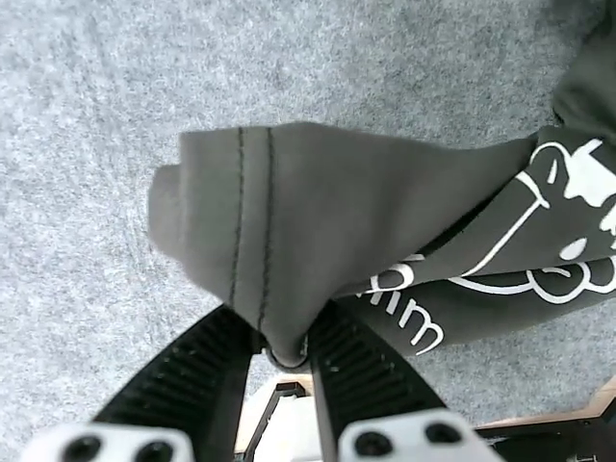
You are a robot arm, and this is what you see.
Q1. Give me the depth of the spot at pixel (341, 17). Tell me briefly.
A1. Depth: 202 mm.

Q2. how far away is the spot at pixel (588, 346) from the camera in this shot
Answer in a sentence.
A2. It's roughly 226 mm from the lens.

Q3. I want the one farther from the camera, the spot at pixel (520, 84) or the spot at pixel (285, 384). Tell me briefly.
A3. the spot at pixel (285, 384)

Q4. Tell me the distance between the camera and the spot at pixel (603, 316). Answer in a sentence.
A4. It's 221 mm away.

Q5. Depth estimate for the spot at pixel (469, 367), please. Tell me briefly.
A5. Somewhere near 241 mm.

